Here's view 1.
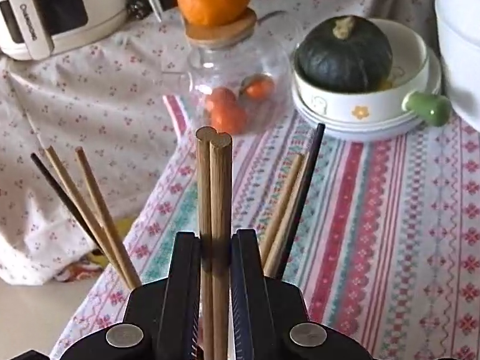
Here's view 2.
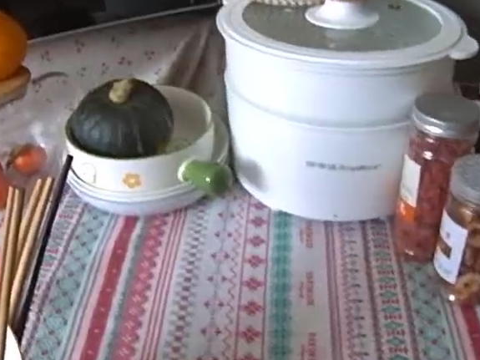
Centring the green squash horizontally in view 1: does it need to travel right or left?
left
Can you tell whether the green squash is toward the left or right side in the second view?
left
